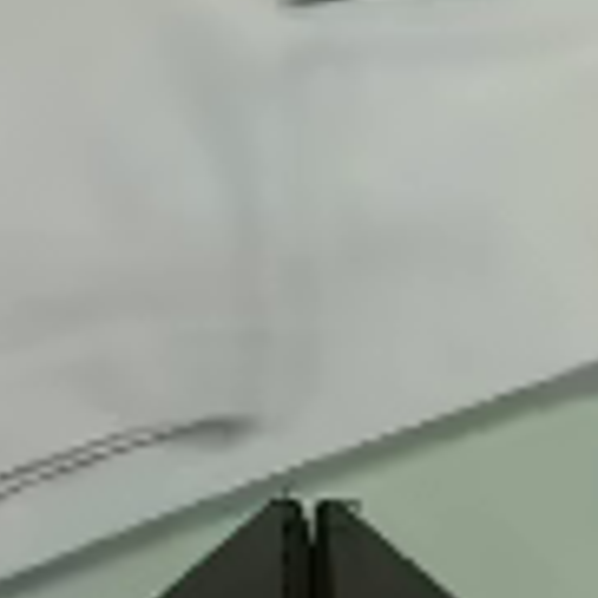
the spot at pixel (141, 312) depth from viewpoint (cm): 31
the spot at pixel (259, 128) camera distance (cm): 31
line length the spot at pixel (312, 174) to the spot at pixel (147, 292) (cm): 4
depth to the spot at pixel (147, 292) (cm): 31
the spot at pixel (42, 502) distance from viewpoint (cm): 30
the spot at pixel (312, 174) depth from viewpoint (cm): 32
